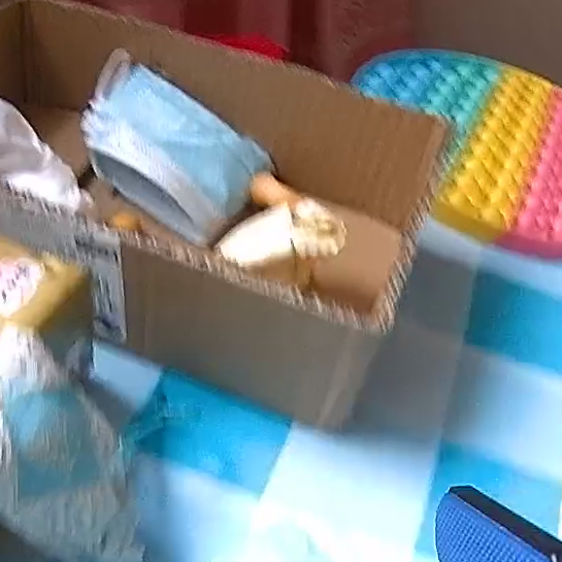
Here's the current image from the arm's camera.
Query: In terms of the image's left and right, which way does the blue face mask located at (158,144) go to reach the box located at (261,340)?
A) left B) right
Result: B
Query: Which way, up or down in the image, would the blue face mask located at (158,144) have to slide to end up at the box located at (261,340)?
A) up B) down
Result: B
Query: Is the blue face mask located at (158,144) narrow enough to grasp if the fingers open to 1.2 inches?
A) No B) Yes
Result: A
